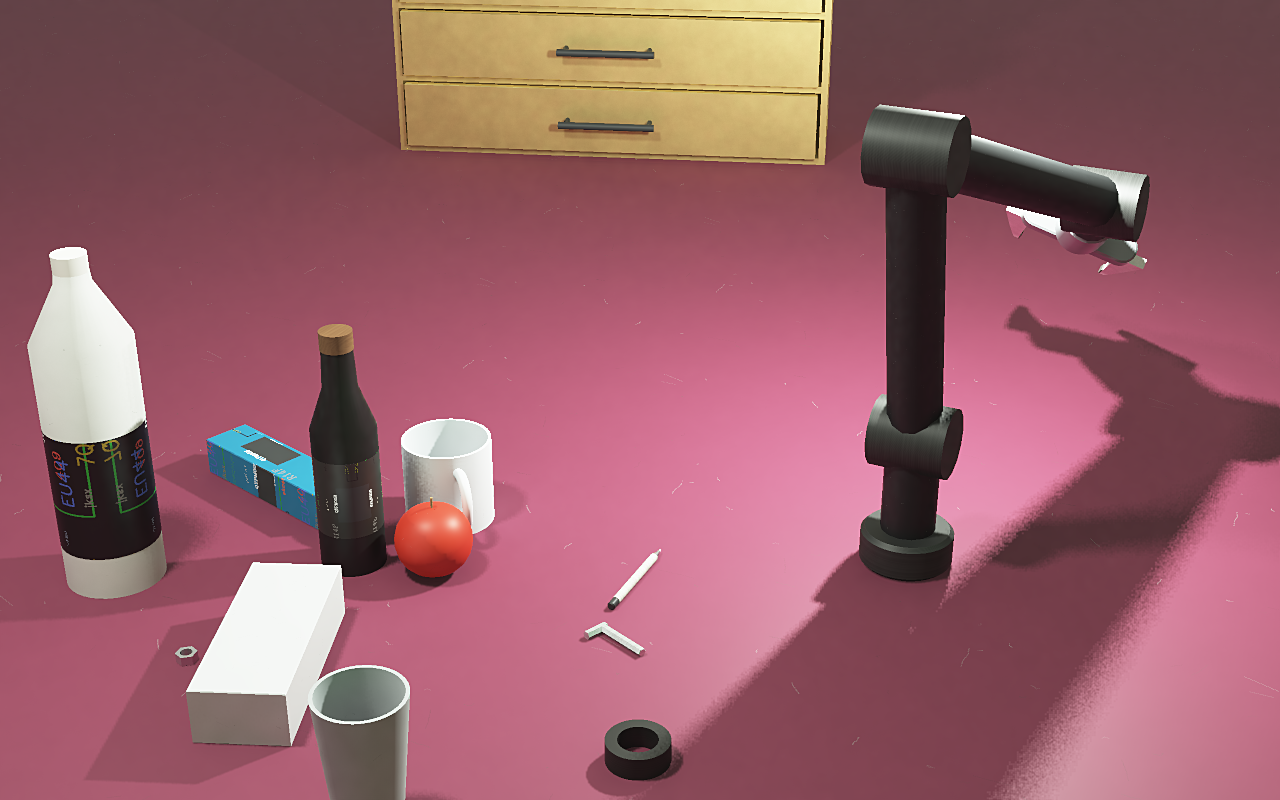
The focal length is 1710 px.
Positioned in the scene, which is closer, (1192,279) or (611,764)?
(611,764)

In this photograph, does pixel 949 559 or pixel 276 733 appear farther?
pixel 949 559

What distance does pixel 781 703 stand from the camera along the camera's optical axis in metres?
1.380

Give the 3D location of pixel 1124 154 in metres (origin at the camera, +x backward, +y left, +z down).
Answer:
(-2.714, -0.769, -0.390)

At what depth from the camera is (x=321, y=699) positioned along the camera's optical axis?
1.217 m

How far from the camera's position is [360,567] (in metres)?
1.555

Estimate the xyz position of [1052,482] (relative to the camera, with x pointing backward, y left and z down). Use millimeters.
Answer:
(-1720, -415, 83)

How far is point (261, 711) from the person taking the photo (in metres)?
1.316

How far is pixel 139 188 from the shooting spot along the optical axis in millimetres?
2565

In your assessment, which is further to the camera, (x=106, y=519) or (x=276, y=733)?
(x=106, y=519)

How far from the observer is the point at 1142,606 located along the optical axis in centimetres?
151.1

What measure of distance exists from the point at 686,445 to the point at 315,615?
51.6 centimetres

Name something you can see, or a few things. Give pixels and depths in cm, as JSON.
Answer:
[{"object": "mug", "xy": [450, 474], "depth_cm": 159.1}, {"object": "box", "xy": [265, 470], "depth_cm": 166.6}]

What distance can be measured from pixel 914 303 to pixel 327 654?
573mm

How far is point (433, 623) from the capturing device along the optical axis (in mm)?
1487

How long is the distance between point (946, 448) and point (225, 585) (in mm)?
656

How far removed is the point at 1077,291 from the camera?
2.186m

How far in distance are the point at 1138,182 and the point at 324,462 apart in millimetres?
804
